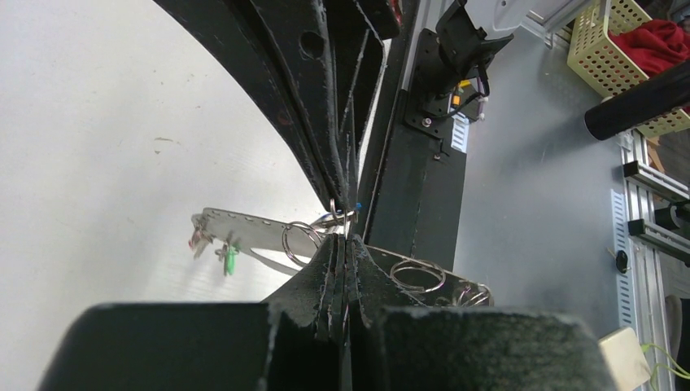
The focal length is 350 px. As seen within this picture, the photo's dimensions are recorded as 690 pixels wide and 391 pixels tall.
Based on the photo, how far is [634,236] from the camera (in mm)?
651

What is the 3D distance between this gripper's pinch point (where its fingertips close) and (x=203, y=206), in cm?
27.9

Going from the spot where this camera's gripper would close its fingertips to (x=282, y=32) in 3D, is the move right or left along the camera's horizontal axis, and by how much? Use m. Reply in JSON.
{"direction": "left", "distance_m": 0.020}

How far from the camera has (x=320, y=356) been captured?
0.05 meters

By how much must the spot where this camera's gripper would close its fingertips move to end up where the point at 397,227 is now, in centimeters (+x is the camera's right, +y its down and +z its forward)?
(6.4, 2.1, 31.5)

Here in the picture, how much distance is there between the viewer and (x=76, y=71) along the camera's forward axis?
372 mm

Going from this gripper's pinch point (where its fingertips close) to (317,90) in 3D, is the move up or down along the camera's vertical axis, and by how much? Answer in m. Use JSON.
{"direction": "up", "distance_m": 0.057}

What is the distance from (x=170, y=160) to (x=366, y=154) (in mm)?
242

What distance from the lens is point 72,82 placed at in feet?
1.20

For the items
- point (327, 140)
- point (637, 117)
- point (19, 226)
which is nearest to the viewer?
point (327, 140)

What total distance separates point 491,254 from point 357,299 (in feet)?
1.58

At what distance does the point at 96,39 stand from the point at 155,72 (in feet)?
0.23

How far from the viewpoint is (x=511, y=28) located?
1.413 ft

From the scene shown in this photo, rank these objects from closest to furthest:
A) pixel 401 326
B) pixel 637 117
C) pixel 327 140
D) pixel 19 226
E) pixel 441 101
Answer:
pixel 401 326, pixel 327 140, pixel 19 226, pixel 441 101, pixel 637 117

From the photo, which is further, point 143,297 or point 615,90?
point 615,90

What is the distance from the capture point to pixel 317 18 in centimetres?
10.8

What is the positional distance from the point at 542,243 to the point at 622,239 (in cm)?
21.0

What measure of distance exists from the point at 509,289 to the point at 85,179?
537mm

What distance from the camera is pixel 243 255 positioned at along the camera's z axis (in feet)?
1.24

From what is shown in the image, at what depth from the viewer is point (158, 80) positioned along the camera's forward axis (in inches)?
15.80

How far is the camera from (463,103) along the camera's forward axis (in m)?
0.55

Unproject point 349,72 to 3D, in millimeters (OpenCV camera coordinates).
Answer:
(0, -53, 149)

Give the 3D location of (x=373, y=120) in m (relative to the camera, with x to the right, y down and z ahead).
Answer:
(0.033, -0.110, 0.508)

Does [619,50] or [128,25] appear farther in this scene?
[619,50]

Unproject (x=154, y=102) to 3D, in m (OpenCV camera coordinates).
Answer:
(-0.219, -0.107, 0.392)

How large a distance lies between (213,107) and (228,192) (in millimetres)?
106

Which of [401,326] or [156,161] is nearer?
[401,326]
